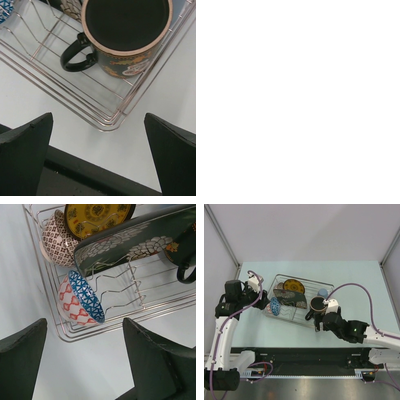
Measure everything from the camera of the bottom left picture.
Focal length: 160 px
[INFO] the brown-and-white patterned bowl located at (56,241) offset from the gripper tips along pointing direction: 188 mm.
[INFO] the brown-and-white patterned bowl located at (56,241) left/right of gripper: Left.
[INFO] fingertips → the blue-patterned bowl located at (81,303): 96 mm.
